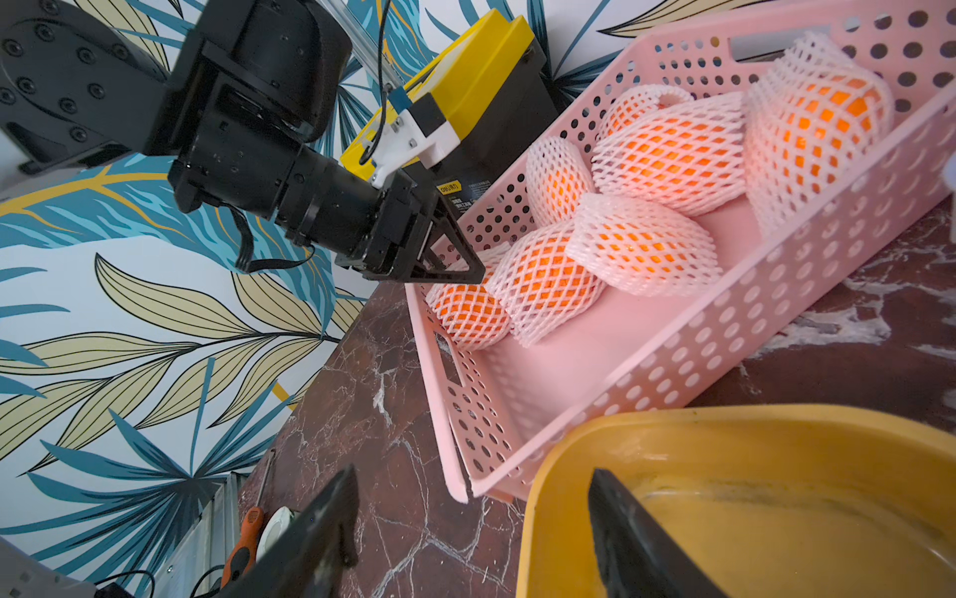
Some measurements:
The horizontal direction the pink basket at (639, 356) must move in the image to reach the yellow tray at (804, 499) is right.
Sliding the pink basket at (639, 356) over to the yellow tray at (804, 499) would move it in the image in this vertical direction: down.
